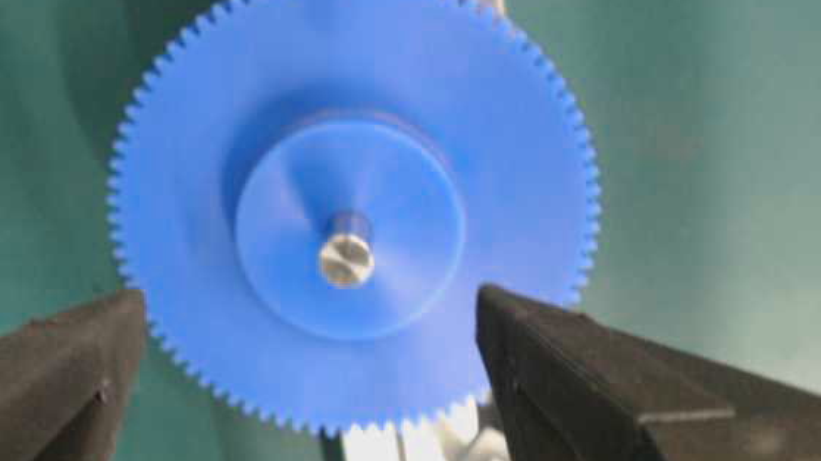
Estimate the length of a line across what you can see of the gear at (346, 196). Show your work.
Physical size: about 12.5 cm
Endpoints: (179, 364), (516, 28)
Size in pixels = sqrt((516 - 179)^2 + (364 - 28)^2) = 476 px
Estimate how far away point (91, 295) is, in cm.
31.0
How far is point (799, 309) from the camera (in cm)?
29.6
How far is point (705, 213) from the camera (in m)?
0.29
